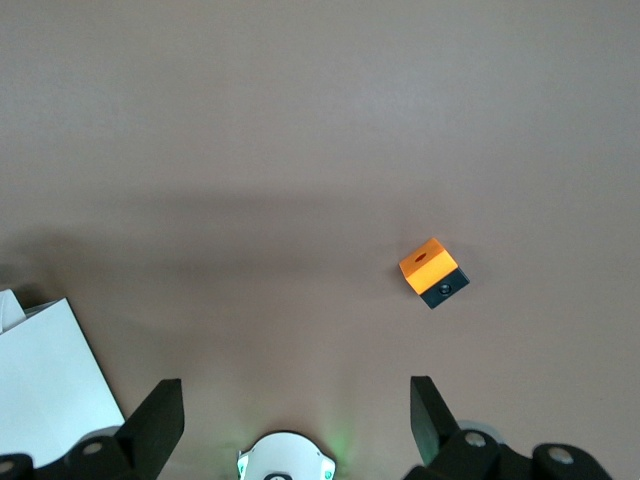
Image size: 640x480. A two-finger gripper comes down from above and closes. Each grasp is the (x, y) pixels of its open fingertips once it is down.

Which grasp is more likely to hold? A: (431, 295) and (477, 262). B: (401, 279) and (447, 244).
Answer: B

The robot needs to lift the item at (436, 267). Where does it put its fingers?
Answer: [[410, 291], [457, 256]]

